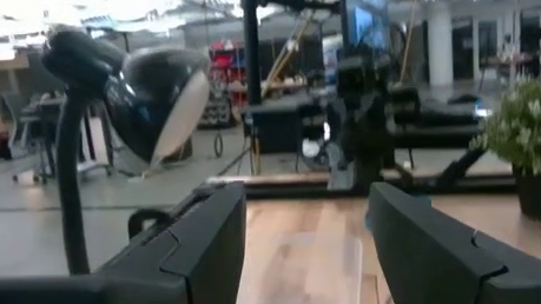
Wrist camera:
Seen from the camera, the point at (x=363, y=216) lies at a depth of 50 centimeters.
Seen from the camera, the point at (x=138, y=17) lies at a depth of 412 centimeters.
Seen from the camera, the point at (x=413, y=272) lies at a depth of 8 centimeters.
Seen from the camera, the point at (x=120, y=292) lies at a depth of 4 centimeters.
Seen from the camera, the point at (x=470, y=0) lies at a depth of 330 centimeters.
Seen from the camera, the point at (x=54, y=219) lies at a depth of 263 centimeters.
